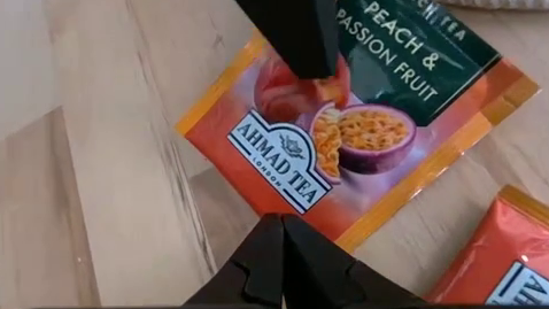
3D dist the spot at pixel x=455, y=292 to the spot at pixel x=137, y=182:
104 millimeters
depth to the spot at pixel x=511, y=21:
114 millimeters
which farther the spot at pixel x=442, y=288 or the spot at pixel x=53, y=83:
The spot at pixel x=53, y=83
